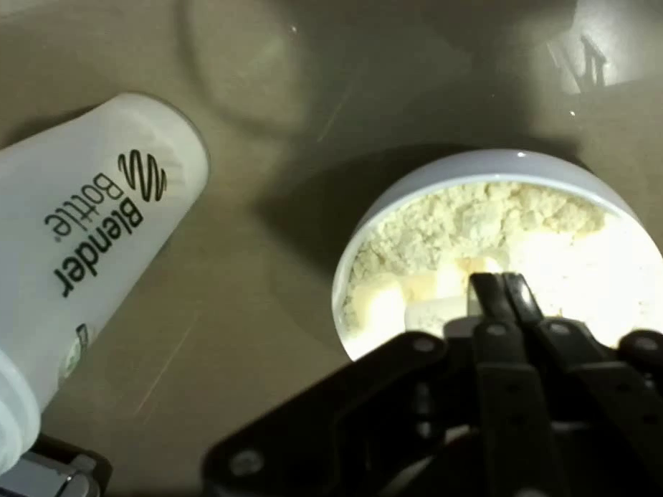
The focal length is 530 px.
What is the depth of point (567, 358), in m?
0.115
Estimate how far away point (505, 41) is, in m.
0.249
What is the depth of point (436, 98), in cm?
26.8
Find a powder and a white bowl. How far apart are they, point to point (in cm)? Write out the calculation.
Powder: pixel (522, 228), depth ≈ 24.1 cm
White bowl: pixel (490, 166), depth ≈ 22.3 cm
Offset in the image plane ≈ 3.1 cm
Depth offset = 24.1 - 22.3 = 1.8 cm
Total distance = √(offset in the image plane² + depth offset²) = √(3.1² + 1.8²) = 3.6 cm
